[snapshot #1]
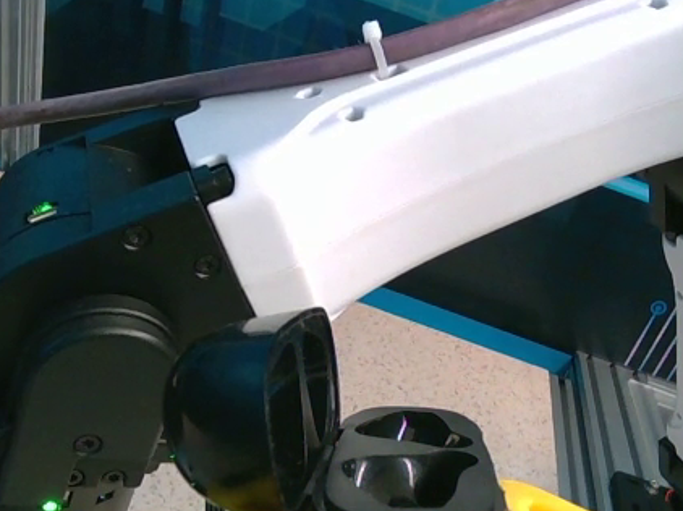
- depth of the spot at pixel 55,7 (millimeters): 746
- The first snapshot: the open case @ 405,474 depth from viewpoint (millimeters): 72
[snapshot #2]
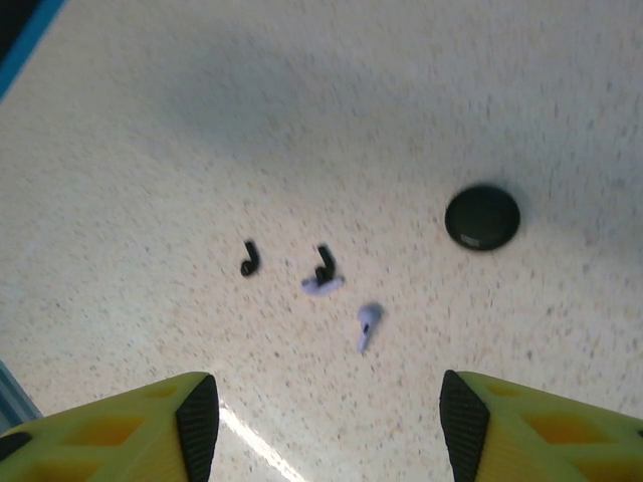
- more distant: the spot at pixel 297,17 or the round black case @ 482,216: spot at pixel 297,17
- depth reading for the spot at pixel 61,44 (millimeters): 530
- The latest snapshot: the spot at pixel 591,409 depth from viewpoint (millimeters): 69
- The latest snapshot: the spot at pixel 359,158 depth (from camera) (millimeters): 331
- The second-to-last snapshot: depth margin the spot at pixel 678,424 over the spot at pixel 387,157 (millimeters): 213
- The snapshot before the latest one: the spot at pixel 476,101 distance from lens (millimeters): 164
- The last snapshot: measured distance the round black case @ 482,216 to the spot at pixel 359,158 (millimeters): 115
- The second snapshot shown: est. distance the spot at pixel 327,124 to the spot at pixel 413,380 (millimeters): 225
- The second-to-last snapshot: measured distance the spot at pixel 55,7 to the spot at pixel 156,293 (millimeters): 713
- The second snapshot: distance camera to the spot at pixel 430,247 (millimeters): 293
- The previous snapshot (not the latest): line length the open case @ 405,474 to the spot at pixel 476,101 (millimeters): 117
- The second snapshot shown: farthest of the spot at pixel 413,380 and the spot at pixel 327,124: spot at pixel 327,124
